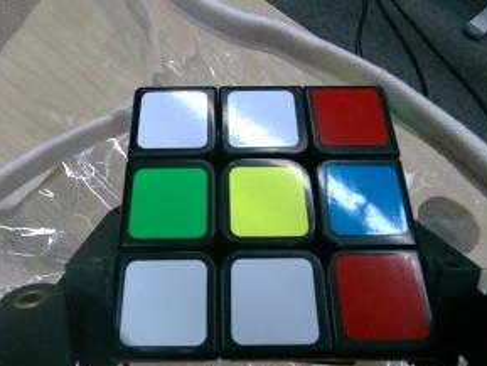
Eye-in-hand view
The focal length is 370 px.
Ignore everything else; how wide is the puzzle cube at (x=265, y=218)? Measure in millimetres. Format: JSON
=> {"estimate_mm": 59}
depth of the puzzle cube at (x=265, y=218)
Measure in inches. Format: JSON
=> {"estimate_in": 3}
